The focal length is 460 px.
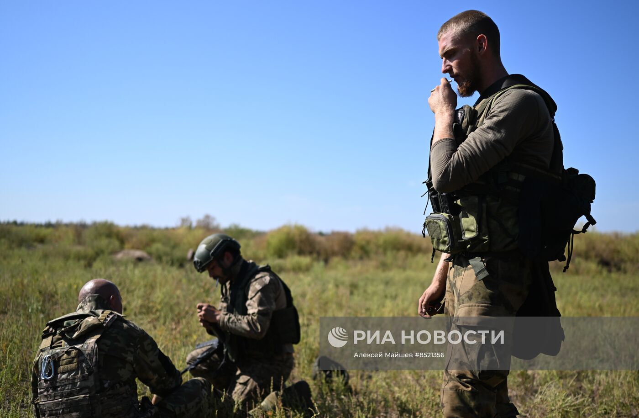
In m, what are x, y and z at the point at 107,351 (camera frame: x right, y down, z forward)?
(-1.39, 0.93, 3.04)

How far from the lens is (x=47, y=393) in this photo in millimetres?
2984

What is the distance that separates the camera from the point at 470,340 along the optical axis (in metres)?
2.28

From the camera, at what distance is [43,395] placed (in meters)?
3.00

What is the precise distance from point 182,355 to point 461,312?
12.3 feet

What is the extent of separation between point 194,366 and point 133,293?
368cm

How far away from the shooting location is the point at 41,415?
9.98 feet

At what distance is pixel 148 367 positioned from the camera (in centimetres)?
326

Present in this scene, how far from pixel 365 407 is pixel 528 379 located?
217 centimetres

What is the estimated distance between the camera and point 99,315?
316cm

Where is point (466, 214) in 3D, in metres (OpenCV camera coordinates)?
(0.79, 0.03, 2.49)

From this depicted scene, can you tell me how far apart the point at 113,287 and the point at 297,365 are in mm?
2883

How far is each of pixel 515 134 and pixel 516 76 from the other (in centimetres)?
46

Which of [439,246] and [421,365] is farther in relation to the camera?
[421,365]

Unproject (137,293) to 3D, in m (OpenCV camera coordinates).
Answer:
(-2.99, 1.39, 7.61)

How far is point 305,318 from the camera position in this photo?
25.6 feet

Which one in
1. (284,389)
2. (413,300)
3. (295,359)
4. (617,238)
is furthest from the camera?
(617,238)

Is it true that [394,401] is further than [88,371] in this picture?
Yes

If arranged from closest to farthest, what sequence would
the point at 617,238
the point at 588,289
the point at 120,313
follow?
1. the point at 120,313
2. the point at 588,289
3. the point at 617,238

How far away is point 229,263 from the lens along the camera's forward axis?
4.70 meters

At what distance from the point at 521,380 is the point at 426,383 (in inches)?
46.2

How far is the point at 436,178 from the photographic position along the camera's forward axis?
7.88 ft

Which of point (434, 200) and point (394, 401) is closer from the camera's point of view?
point (434, 200)
